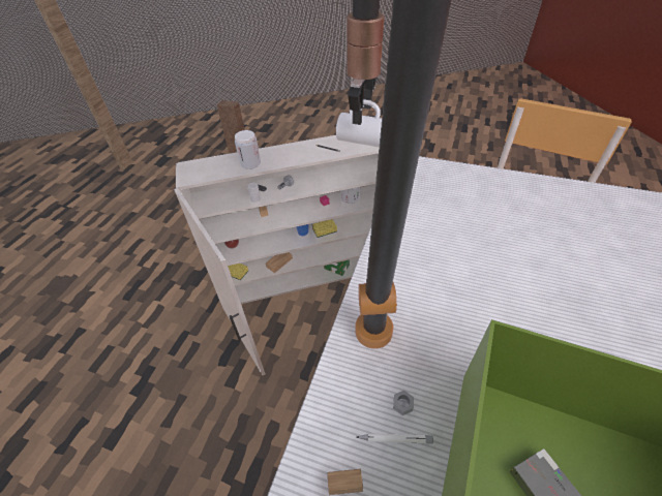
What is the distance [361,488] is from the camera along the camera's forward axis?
65.9 centimetres

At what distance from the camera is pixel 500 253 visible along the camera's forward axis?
1.062 m

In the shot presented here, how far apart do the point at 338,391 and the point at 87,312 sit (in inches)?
68.04

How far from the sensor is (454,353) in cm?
85.8

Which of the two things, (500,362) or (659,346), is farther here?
(659,346)

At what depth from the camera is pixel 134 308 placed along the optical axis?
77.98 inches

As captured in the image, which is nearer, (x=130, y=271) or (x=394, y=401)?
(x=394, y=401)

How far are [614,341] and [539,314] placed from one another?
16.0 cm

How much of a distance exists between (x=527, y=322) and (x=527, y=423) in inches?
9.58

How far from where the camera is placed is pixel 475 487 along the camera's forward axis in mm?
676

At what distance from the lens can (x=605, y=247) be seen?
1.065 m

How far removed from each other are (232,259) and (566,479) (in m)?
1.448

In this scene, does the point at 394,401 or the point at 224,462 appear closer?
the point at 394,401

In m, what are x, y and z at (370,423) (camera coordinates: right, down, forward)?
(0.079, 0.349, 0.760)

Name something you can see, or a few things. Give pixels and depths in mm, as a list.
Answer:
- mug (362, 130): 880 mm
- block (344, 482): 664 mm
- marker (397, 438): 726 mm
- nut (405, 397): 781 mm

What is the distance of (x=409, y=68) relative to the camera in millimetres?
369

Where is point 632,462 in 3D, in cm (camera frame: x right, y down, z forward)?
(54.9, 39.1, 69.4)

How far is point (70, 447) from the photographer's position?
151.9 centimetres
